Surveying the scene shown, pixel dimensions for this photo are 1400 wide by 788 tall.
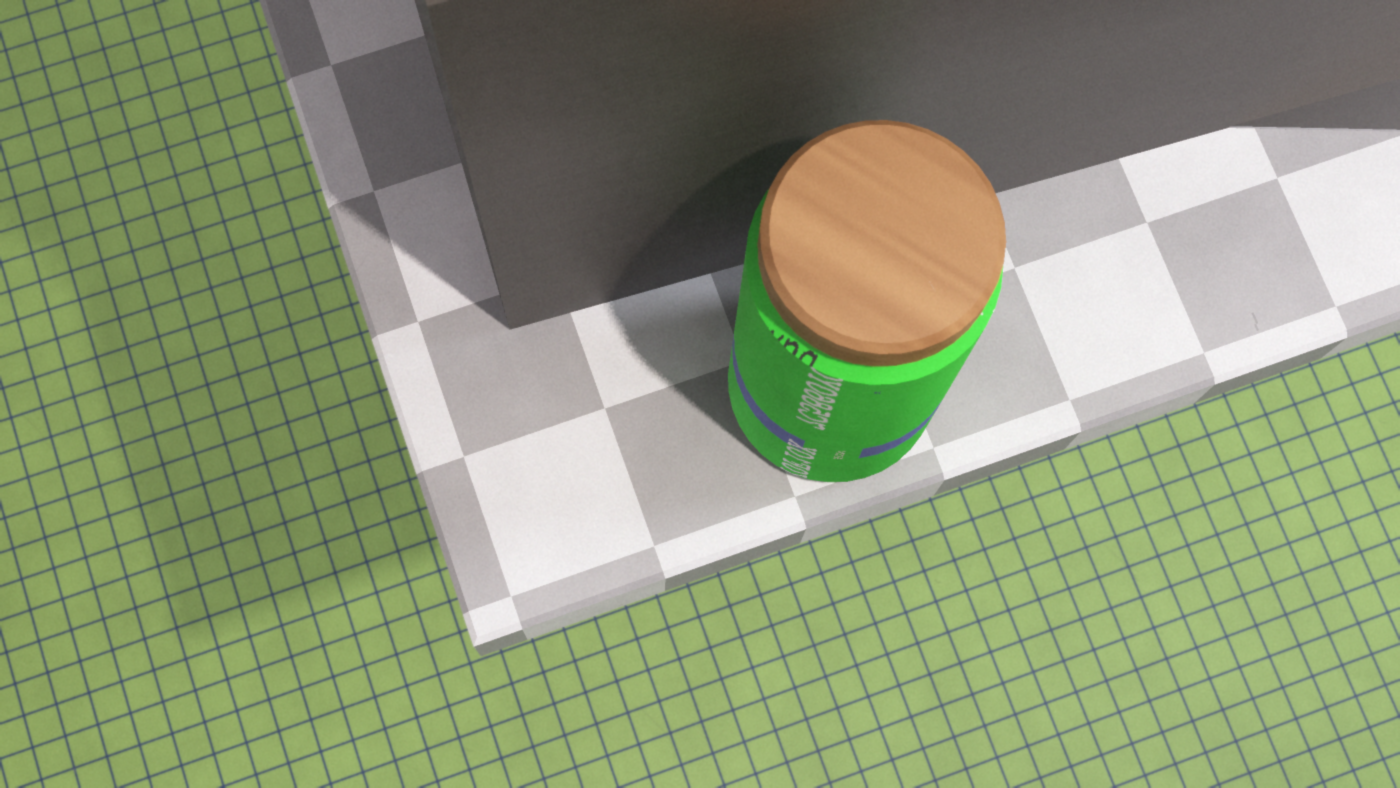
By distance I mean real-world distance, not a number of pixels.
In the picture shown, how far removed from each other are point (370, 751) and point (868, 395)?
108.3cm

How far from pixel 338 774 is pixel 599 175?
3.525 feet

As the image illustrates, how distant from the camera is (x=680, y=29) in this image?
413 millimetres

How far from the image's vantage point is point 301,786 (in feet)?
4.81

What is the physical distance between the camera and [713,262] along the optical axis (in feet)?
1.90

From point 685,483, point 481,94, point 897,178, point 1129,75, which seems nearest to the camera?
point 481,94

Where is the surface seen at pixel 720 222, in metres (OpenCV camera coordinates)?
(0.006, -0.048, 0.545)

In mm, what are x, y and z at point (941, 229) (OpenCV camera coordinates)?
(55, -38, 446)

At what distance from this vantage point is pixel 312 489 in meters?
1.52

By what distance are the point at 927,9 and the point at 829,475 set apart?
0.526 ft

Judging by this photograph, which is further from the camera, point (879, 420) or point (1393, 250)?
point (1393, 250)

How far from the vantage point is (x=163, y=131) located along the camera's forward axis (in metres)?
1.59

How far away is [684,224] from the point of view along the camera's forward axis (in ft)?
1.76

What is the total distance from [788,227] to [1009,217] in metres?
0.17

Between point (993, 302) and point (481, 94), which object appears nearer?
point (481, 94)

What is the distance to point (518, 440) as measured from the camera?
0.57 metres

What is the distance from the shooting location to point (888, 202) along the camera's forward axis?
1.468ft
